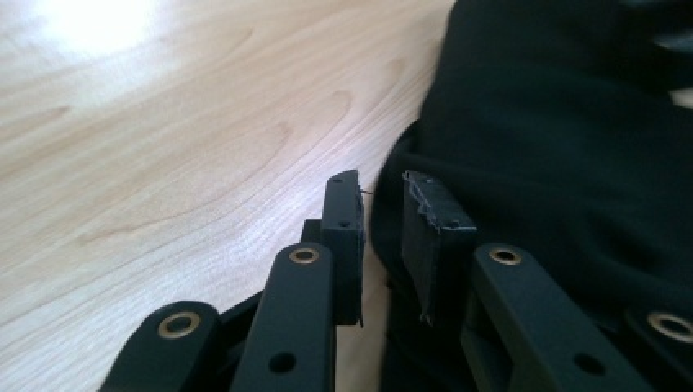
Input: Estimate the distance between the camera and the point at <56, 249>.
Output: Its depth is about 128 mm.
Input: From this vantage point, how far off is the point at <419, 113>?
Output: It's roughly 206 mm from the lens.
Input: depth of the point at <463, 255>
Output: Somewhere near 77 mm.
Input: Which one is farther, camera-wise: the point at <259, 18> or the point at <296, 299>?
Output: The point at <259, 18> is the more distant one.
